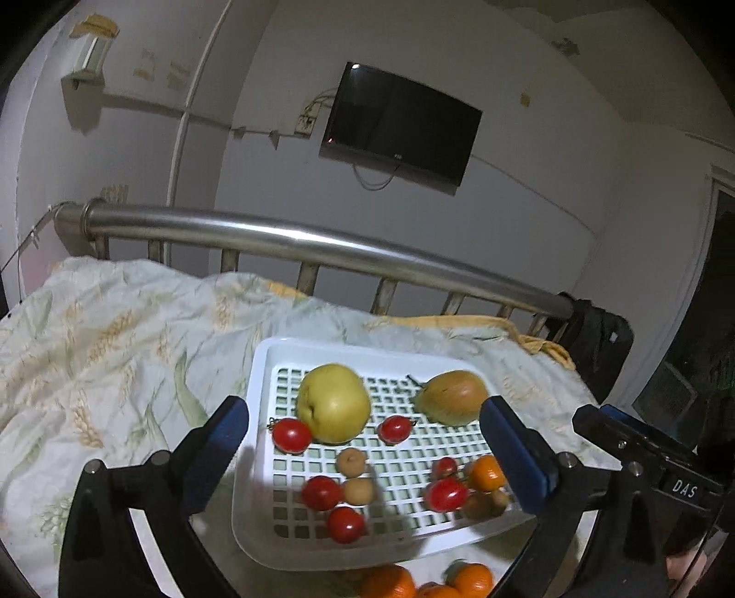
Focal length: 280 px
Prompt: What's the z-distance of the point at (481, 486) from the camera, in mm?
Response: Roughly 224 millimeters from the viewpoint.

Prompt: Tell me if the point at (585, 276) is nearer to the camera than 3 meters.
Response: Yes

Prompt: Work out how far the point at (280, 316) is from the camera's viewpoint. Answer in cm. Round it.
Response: Maybe 38 centimeters.

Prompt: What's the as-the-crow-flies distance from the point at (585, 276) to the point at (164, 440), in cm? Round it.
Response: Around 261 centimeters.

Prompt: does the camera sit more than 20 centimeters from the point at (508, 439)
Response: No

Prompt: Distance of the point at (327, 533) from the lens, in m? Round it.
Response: 0.17 meters, roughly.

